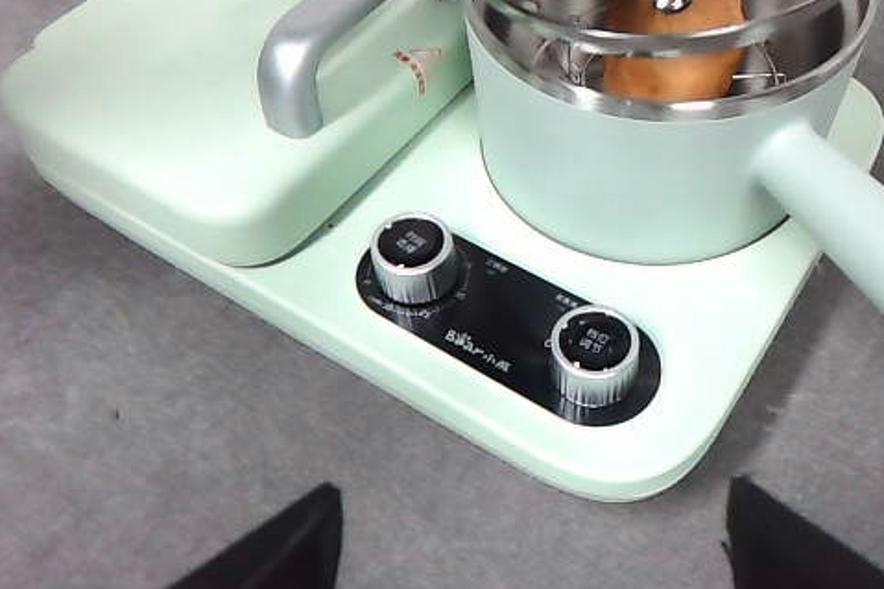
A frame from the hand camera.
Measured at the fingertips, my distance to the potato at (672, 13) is 244 mm.
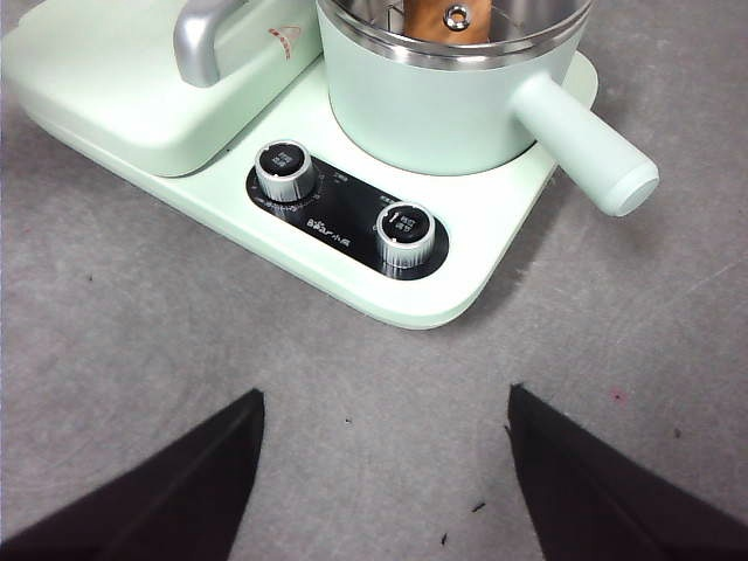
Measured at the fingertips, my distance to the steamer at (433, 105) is 205 mm.
